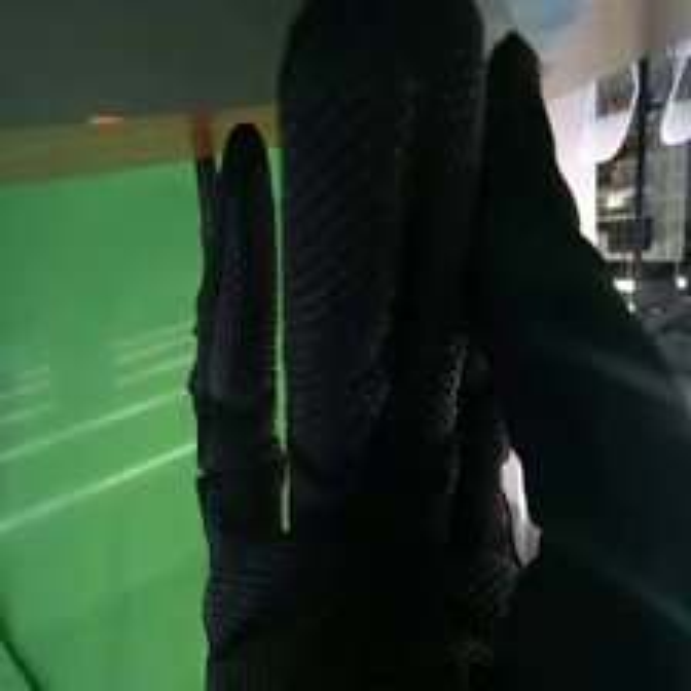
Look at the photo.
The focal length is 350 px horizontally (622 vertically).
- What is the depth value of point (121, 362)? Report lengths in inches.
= 42.7
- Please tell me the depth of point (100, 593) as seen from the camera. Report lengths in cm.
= 111.6
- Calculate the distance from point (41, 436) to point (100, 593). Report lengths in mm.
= 333
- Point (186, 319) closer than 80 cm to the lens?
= No.
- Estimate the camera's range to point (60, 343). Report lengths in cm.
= 101.3
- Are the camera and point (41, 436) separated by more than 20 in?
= Yes.
